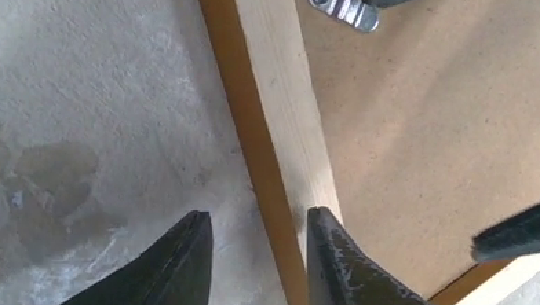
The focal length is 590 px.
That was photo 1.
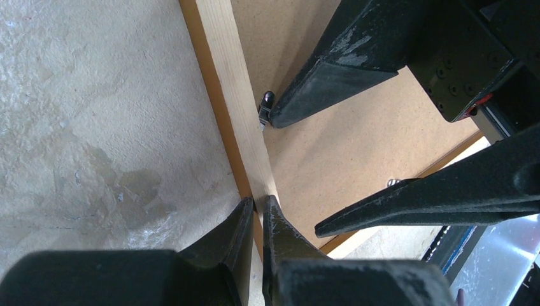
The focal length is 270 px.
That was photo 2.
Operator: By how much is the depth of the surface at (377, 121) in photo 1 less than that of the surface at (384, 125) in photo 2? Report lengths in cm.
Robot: 3.3 centimetres
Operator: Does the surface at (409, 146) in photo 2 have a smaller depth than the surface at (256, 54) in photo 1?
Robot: No
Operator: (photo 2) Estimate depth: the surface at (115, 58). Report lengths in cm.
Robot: 11.0 centimetres
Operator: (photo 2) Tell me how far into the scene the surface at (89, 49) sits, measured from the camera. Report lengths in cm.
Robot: 10.5 centimetres
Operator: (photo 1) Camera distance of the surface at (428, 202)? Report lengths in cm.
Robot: 19.4 centimetres
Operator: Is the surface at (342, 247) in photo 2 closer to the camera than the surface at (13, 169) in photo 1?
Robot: No
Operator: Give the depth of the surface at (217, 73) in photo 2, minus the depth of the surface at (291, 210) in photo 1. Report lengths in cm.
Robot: -4.0 centimetres
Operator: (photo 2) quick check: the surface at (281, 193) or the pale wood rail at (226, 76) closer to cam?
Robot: The pale wood rail at (226, 76)
